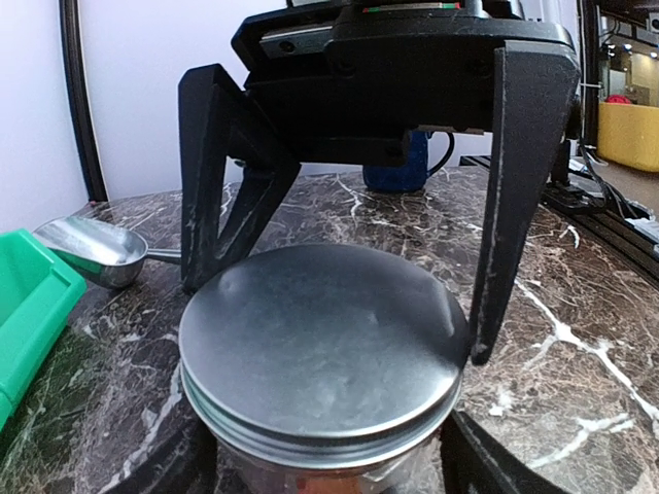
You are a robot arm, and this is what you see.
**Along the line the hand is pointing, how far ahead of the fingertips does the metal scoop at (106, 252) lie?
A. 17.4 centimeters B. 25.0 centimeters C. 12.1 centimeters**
A

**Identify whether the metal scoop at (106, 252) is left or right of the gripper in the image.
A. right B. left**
B

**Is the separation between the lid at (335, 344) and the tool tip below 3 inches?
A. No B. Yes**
B

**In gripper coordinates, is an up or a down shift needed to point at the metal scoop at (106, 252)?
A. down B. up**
A

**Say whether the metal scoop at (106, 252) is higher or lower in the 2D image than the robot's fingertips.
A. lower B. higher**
B

